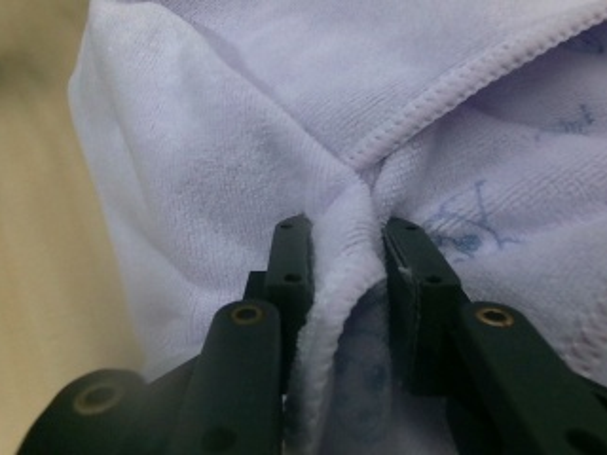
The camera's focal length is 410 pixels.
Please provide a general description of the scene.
Two dark gripper fingers are closed around a pinched fold of soft, pale fabric with stitched edges. The fabric fills most of the view and bears faint blue markings on the right. A plain, light-coloured background is visible at the left.
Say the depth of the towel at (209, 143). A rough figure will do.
about 13 centimetres
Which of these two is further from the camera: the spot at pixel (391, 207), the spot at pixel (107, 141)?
the spot at pixel (107, 141)
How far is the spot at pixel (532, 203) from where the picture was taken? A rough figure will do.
about 10 centimetres
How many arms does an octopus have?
Eight arms
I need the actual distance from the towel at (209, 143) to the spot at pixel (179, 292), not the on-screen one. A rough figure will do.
about 5 centimetres
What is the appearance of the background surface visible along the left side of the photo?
A plain, pale yellowish-tan surface
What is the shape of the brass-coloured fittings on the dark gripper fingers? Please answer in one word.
Round
